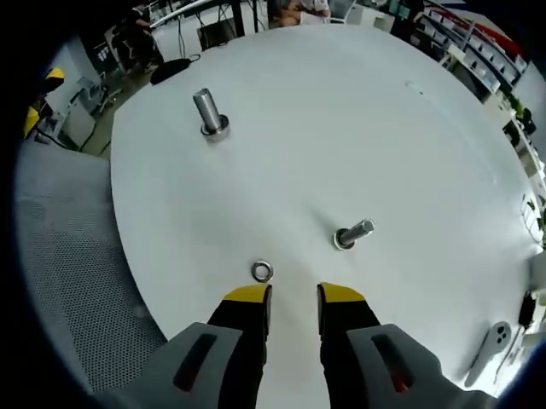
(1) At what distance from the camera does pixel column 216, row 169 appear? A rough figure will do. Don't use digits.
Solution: Eighteen centimetres
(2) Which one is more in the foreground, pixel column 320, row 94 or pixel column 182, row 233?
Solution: Pixel column 182, row 233
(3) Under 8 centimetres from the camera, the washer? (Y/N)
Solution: N
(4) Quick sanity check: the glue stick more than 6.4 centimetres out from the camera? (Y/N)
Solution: Glue stick not found
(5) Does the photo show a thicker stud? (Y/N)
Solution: Y
